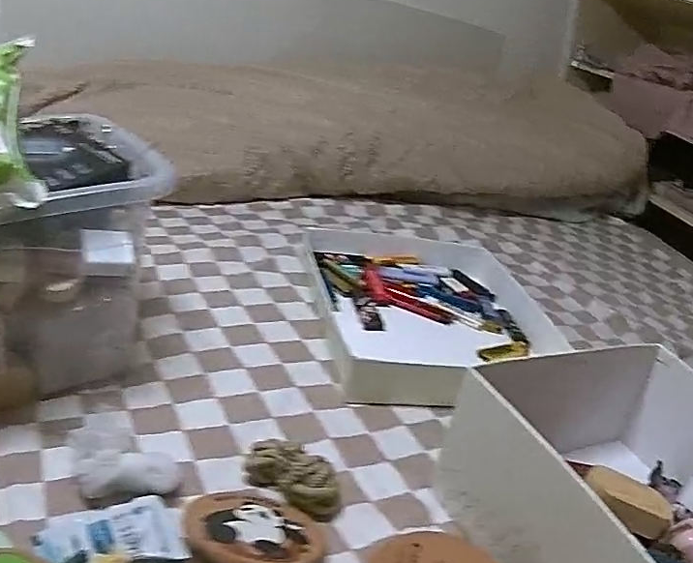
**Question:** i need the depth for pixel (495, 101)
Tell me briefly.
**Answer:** 127.7 centimetres or so.

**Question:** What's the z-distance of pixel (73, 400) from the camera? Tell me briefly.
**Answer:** Depth: 47.0 centimetres.

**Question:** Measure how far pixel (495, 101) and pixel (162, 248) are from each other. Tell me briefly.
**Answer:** Roughly 85.5 centimetres in a straight line.

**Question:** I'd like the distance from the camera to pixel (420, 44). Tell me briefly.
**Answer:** About 135.0 centimetres from the camera.

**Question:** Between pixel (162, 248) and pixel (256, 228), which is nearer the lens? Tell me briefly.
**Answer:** Pixel (162, 248) is closer.

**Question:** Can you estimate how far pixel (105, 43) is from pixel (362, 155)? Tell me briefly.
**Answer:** Somewhere around 55.5 centimetres.

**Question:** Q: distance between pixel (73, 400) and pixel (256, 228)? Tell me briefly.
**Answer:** The distance is about 46.4 centimetres.

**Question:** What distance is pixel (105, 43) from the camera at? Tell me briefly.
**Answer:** The depth is 105.4 centimetres.

